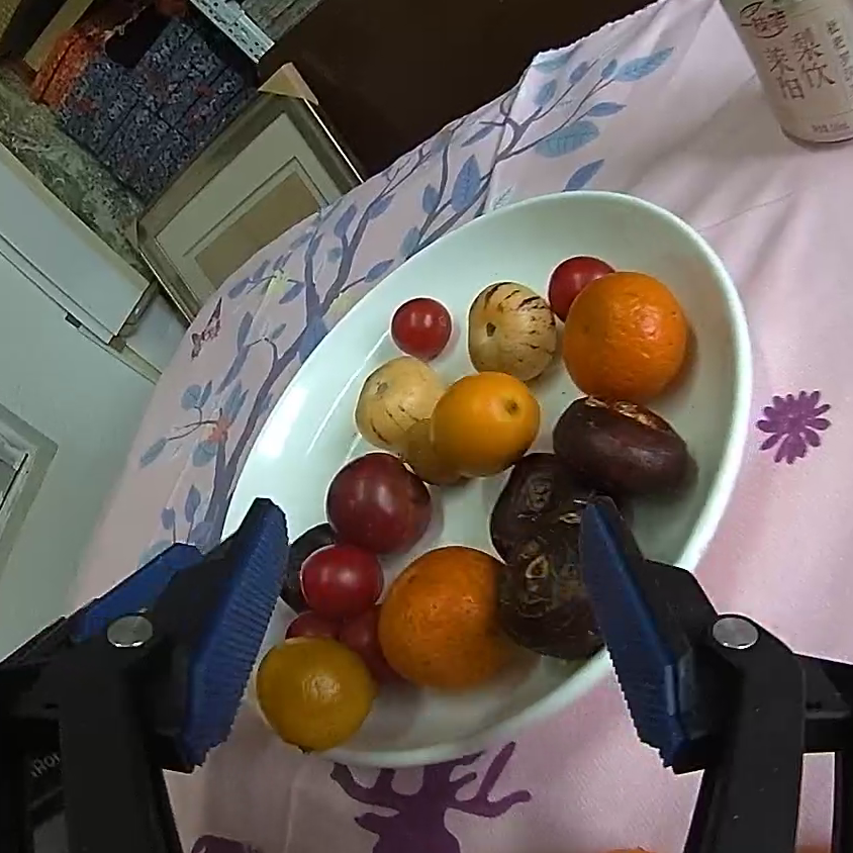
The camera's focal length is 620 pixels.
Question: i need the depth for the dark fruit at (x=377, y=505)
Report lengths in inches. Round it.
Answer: Maybe 9 inches.

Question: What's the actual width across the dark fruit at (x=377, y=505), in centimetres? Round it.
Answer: Roughly 4 centimetres.

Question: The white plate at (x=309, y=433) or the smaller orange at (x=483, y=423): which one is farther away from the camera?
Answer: It's the white plate.

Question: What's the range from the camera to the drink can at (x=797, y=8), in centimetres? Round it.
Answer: I'd estimate 18 centimetres.

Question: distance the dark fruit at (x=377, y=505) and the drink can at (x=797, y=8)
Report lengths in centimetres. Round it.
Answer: The distance is about 25 centimetres.

